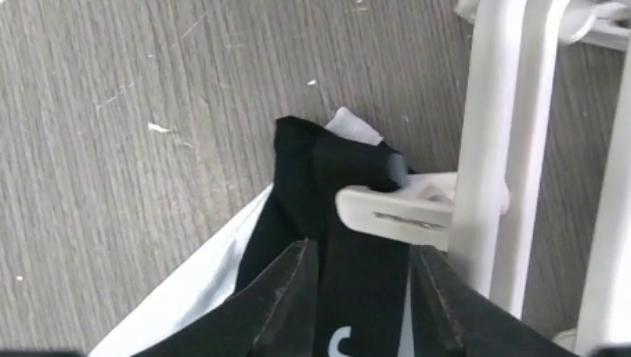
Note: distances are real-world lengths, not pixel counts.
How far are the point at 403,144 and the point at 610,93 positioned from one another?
0.08 metres

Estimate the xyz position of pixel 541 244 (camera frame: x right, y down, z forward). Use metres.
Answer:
(0.085, 0.025, 0.218)

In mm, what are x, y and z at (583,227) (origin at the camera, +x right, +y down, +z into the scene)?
(101, 19, 217)

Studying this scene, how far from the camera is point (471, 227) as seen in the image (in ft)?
0.47

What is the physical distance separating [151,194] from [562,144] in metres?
0.15

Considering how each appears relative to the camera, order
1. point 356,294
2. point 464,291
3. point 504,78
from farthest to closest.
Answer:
point 356,294
point 504,78
point 464,291

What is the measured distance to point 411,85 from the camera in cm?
21.8

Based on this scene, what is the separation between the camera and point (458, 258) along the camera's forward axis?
5.70 inches

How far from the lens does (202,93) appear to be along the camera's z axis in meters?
0.22

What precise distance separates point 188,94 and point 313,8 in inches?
2.14

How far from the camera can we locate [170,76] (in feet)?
0.72

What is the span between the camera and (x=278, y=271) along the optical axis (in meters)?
0.12

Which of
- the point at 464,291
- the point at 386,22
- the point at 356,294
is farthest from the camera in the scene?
the point at 386,22

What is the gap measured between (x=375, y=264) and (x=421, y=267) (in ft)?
0.24

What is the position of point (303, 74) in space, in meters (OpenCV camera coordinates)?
(-0.004, -0.038, 0.218)

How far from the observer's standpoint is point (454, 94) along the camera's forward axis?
8.57 inches

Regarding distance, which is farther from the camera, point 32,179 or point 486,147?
point 32,179

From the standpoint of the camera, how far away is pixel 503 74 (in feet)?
0.46

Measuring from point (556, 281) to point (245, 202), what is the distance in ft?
0.39

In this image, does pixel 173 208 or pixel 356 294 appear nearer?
pixel 356 294

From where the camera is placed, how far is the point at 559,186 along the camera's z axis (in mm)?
217

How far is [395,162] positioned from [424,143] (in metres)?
0.03

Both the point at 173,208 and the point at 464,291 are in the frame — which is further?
the point at 173,208
